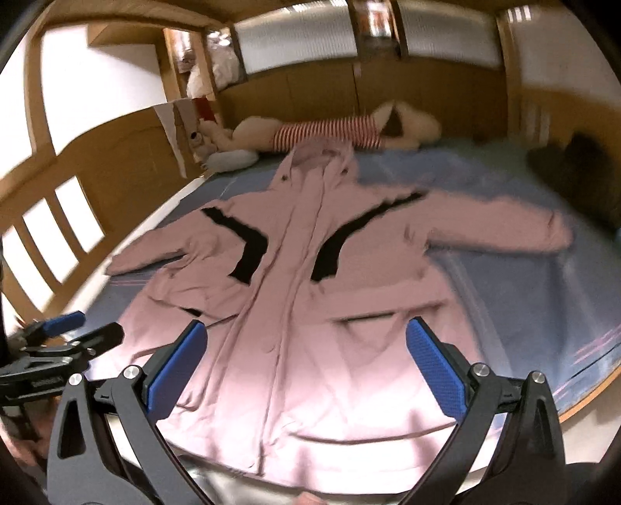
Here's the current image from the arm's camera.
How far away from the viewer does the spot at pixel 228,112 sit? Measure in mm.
about 1272 mm

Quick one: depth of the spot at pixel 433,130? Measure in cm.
about 90.8 cm

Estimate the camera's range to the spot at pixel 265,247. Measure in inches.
about 18.9 in

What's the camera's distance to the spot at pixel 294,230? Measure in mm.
about 520 mm

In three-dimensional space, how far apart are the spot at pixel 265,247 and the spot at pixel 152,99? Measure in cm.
about 272.7 cm

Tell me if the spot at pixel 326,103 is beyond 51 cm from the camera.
yes

